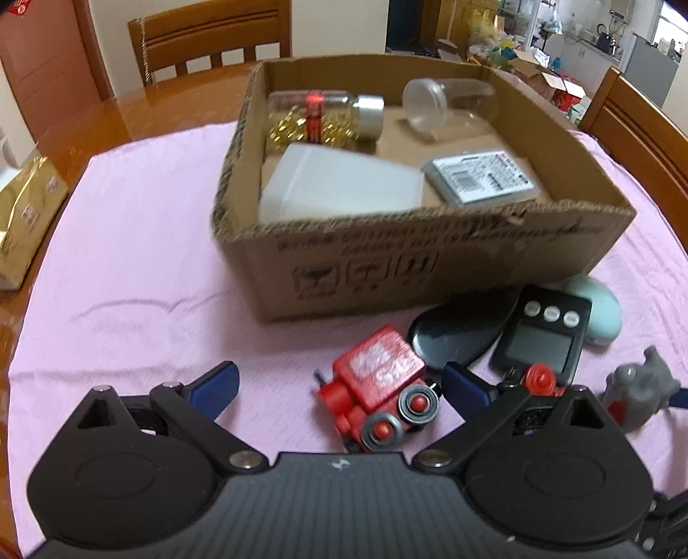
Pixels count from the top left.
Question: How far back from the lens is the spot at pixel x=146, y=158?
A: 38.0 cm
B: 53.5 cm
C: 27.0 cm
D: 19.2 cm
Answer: C

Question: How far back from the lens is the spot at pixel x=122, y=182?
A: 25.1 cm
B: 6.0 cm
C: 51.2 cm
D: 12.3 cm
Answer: A

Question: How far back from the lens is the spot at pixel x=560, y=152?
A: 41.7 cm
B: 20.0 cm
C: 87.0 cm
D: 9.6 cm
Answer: B

